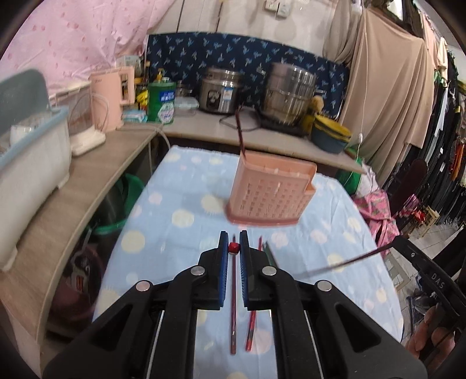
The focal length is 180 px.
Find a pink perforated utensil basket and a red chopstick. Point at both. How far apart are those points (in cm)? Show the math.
Pink perforated utensil basket: at (272, 190), depth ≈ 34.3 cm
Red chopstick: at (251, 325), depth ≈ 22.5 cm
Difference across the image ≈ 22.2 cm
Depth difference = 34.3 - 22.5 = 11.8 cm
Total distance = √(difference across the image² + depth difference²) = √(22.2² + 11.8²) = 25.1 cm
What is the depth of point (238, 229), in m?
0.38
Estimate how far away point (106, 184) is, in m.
0.34
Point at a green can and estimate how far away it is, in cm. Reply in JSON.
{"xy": [160, 105], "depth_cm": 64.3}
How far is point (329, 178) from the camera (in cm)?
67.2
